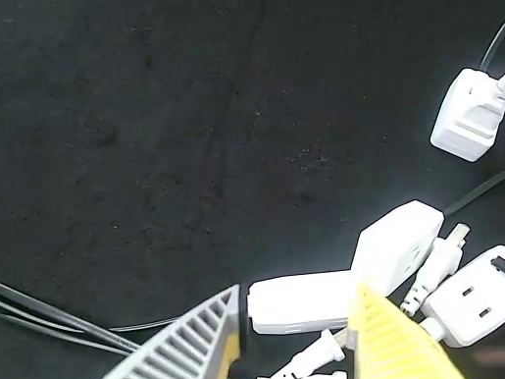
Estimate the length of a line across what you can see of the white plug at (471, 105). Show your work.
Actual span ≈ 3.5 cm
Edge pixels: (447, 91), (500, 121)
Apparent span = √((500 - 447)² + (121 - 91)²) = 61 px
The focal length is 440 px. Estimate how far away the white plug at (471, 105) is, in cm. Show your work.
Depth = focal length · actual span / apparent span = 440 · 3.5 / 61 = 25.2 cm
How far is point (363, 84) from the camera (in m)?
0.27
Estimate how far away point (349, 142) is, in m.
0.26
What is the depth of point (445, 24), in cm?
29.7
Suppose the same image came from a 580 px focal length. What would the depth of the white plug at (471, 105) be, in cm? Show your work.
Depth = focal length · actual span / apparent span = 580 · 3.5 / 61 = 33.3 cm
